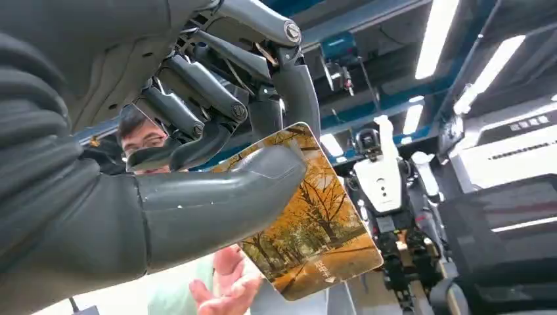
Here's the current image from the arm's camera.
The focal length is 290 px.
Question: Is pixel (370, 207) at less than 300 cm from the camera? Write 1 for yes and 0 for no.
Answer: 1

